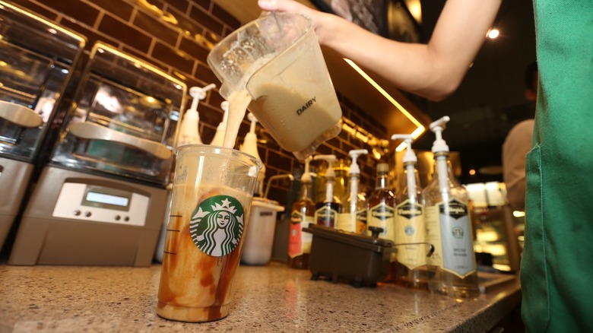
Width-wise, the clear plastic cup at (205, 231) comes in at 8.1 centimeters.
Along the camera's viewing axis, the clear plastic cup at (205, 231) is 33.6 centimeters out.
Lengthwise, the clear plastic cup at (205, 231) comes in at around 18.4 centimeters.
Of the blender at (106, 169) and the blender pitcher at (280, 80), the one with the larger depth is the blender.
